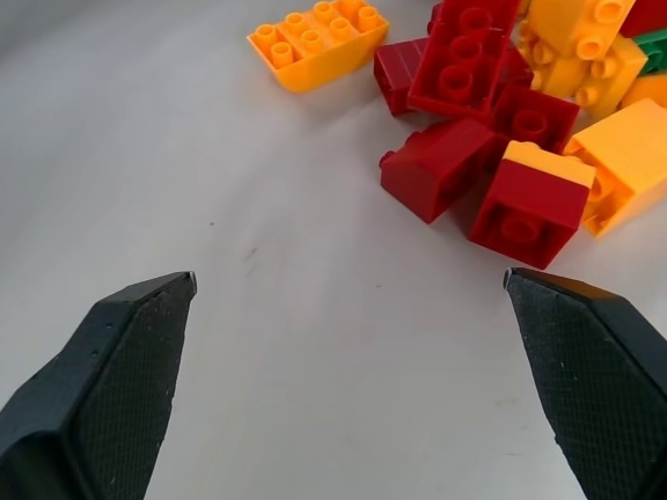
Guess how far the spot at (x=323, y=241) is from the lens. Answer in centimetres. Roughly 18.6 centimetres.
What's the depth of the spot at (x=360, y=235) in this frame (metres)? The camera is 0.186 metres from the spot at (x=360, y=235).
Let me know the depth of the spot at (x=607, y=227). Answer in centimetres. Around 17.3 centimetres.
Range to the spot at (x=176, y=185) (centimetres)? Maybe 19.8 centimetres.
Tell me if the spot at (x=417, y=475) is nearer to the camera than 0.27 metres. Yes
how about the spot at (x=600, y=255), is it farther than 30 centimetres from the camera No
